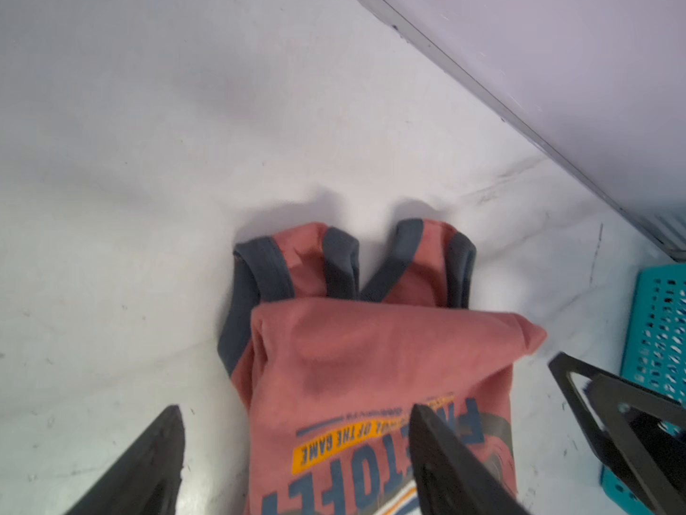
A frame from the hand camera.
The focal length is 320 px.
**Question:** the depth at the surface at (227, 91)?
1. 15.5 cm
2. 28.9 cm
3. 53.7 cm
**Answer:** 1

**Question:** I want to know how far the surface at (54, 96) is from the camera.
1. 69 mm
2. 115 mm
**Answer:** 2

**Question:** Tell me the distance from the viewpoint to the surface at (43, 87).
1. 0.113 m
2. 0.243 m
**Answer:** 1

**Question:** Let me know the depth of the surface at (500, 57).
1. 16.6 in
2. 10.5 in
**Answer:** 2

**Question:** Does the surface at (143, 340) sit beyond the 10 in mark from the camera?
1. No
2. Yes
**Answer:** 1

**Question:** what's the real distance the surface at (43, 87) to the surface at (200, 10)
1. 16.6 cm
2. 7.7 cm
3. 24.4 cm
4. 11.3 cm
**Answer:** 2

